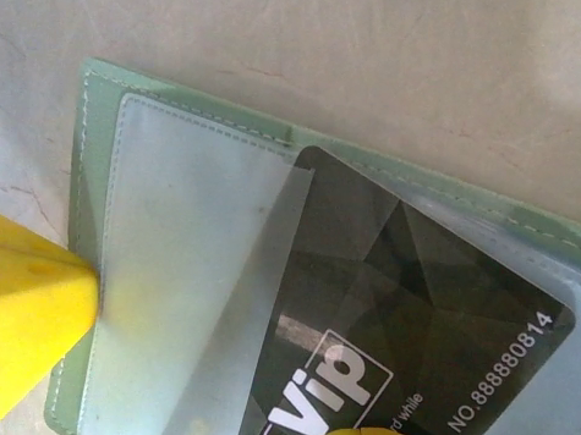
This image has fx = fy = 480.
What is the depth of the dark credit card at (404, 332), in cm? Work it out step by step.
Actual size ≈ 4.9 cm
Edge pixels: (275, 305), (543, 361)
Apparent size = sqrt((543 - 275)^2 + (361 - 305)^2) = 274 px
Distance from the camera = focal length * actual size / apparent size = 480 * 4.9 / 274 = 8.6 cm
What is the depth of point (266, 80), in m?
0.10
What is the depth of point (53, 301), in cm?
10.3
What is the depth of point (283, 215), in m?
0.09
